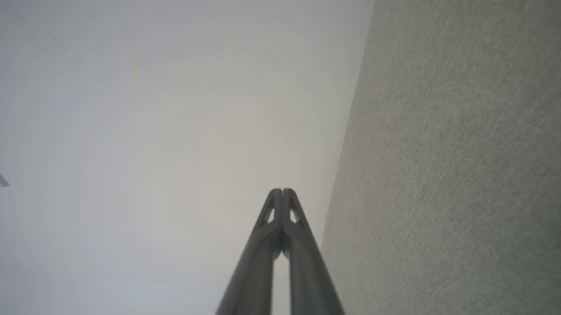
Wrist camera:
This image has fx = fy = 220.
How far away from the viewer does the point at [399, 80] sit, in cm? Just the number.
21.9

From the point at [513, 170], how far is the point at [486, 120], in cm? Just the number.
3.3

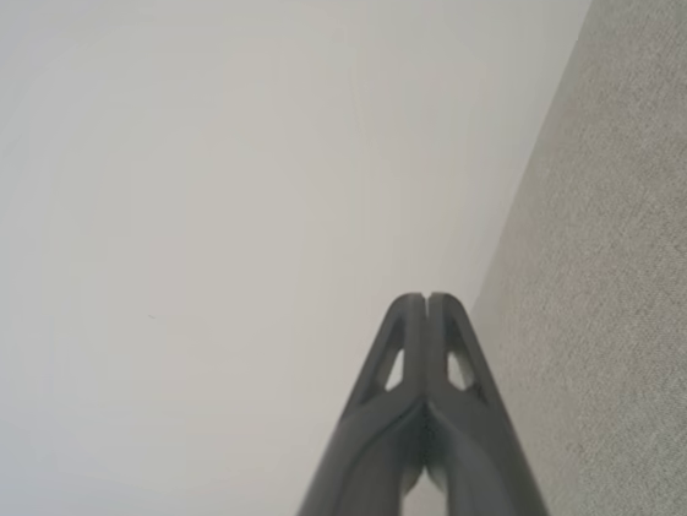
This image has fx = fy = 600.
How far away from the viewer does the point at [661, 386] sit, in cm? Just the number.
21.0

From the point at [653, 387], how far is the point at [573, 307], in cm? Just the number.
8.0

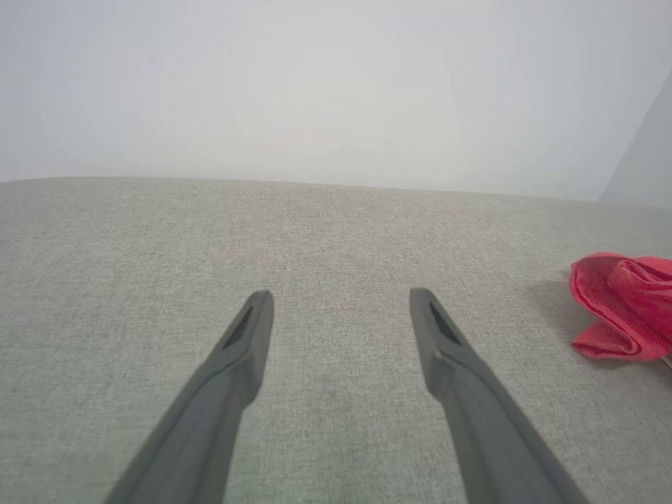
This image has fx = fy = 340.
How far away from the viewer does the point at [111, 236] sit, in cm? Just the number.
27.7

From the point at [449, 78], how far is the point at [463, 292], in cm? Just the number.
40.7

